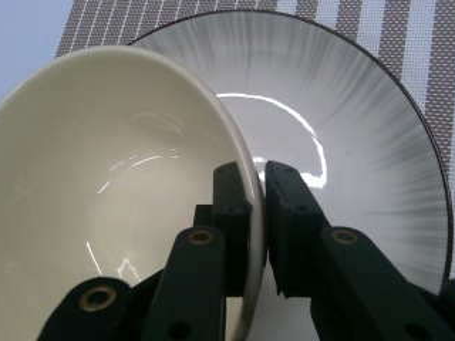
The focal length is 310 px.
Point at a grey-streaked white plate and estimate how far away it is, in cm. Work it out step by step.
Pixel: (323, 110)
Edge pixels: (180, 21), (450, 209)
Size in the image = √((450 - 180)² + (209 - 21)²) = 329 px
Real size ≈ 14.0 cm
Depth = focal length × real size / size in the image = 310 × 14.0 / 329 = 13.2 cm
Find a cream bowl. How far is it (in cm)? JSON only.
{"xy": [103, 144], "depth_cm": 13.5}
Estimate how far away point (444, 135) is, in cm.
13.6
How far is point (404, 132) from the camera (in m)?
0.117
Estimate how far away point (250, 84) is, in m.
0.157
